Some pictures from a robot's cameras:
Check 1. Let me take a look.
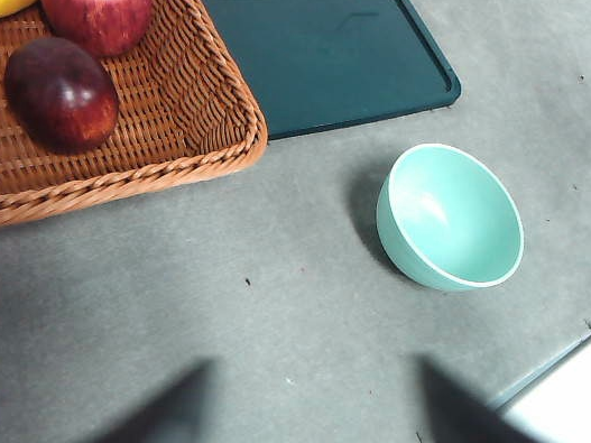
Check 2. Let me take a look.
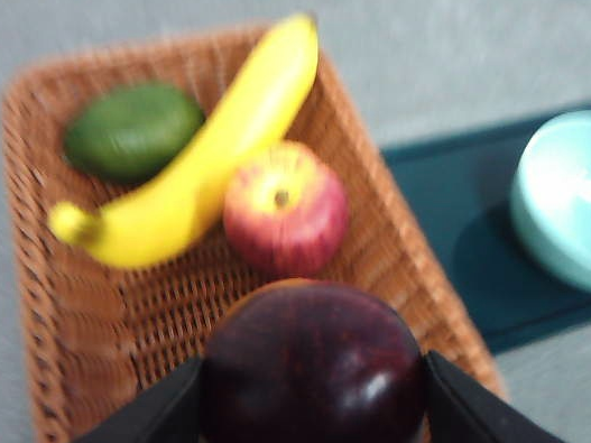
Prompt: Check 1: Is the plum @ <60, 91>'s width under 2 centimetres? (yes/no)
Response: No

